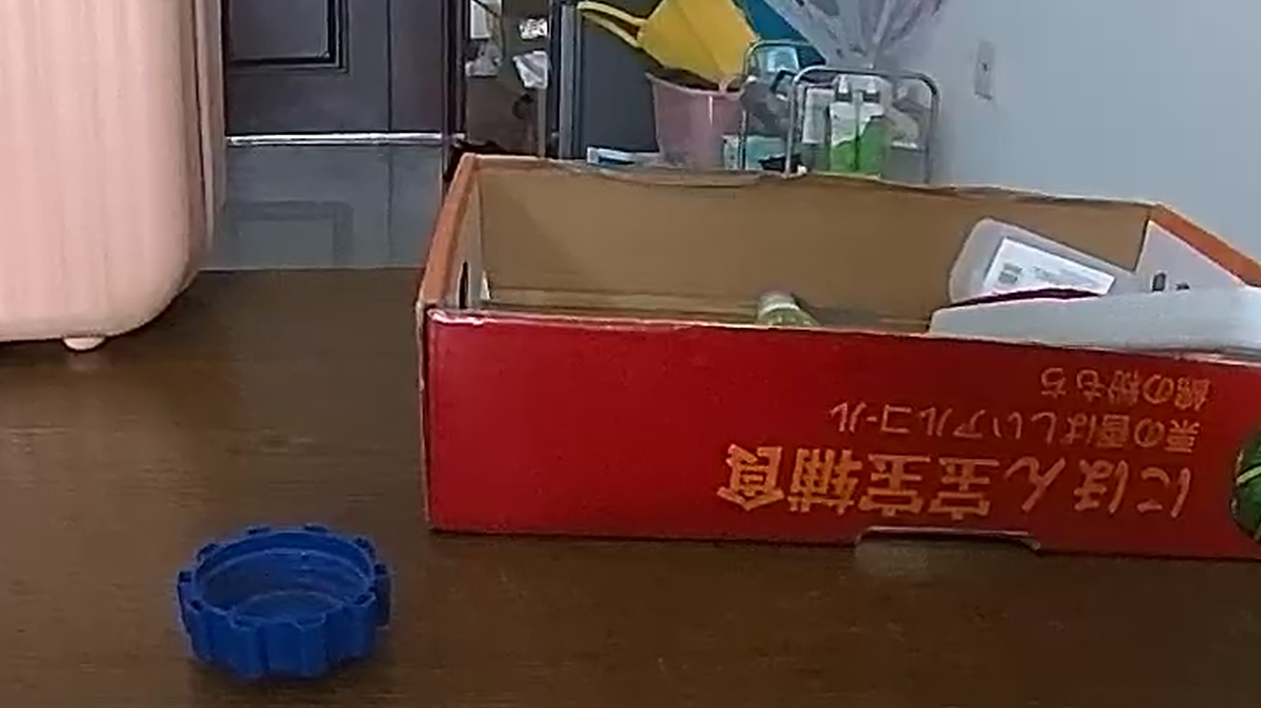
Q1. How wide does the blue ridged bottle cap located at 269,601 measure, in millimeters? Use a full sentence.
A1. A gripper closing on the blue ridged bottle cap located at 269,601 needs an opening of about 51 mm.

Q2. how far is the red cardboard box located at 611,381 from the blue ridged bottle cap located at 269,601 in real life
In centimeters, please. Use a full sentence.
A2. The Euclidean distance from the blue ridged bottle cap located at 269,601 to the red cardboard box located at 611,381 measures 11.0 cm.

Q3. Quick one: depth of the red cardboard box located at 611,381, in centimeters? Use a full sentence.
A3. Measured from the camera, the red cardboard box located at 611,381 is 35.7 cm away.

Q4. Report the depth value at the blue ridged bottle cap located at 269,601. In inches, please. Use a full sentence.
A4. From the viewpoint of this photo, the blue ridged bottle cap located at 269,601 is 13.3 in away.

